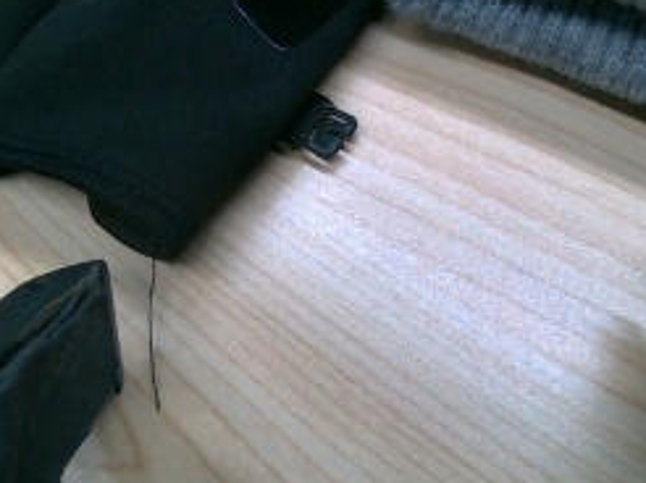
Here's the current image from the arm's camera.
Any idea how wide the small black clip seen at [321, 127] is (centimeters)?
1.1
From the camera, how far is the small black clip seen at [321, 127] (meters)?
0.117
